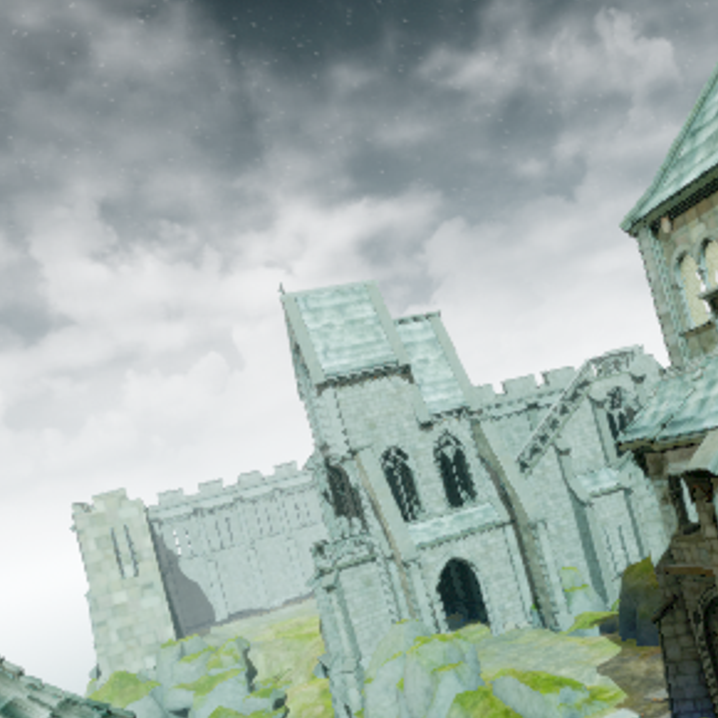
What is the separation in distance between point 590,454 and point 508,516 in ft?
24.7

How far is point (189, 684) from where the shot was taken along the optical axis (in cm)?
5661

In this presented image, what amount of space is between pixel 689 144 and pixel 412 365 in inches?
1069

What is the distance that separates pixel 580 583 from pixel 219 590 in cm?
4232

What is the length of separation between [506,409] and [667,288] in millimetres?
28921

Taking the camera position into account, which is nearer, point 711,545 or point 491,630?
point 711,545

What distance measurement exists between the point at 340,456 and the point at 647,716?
2246 cm

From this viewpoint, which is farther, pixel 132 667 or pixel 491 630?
pixel 132 667

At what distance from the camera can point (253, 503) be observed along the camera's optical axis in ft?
252

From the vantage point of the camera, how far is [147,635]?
5975 cm

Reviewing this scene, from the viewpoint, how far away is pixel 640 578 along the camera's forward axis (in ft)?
108

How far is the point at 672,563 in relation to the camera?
1974cm

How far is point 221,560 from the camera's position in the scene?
246 feet

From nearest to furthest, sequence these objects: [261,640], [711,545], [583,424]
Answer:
[711,545] < [583,424] < [261,640]

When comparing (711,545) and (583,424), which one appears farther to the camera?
(583,424)

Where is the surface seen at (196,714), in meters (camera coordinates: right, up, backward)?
(-10.77, -24.40, -54.05)

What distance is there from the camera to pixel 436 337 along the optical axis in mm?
46854

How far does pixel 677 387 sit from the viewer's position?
19240 mm

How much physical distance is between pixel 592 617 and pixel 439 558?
8.87 meters

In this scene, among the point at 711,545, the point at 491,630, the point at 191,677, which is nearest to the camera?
the point at 711,545

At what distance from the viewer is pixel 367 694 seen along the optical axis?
35.4 metres

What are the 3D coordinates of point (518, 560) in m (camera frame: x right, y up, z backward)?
(8.93, -11.25, -42.11)

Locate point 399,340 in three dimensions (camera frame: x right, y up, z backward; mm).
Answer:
(2531, 846, -44496)
